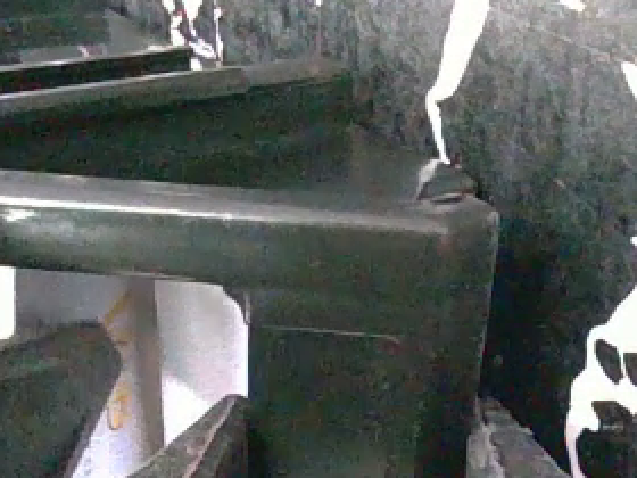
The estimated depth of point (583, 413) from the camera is 14 cm.
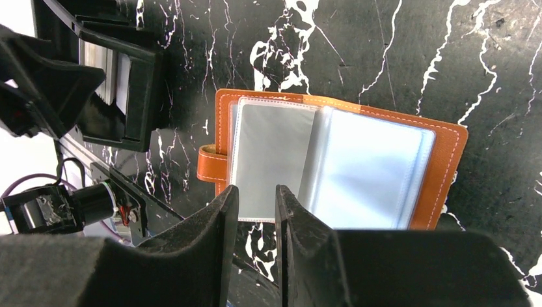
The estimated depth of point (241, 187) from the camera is 20 cm.
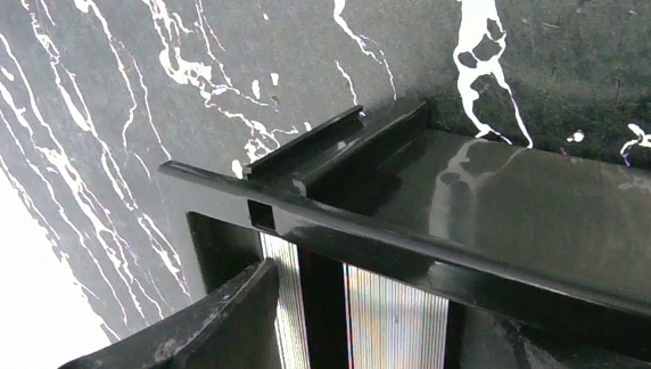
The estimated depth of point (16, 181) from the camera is 39 cm.
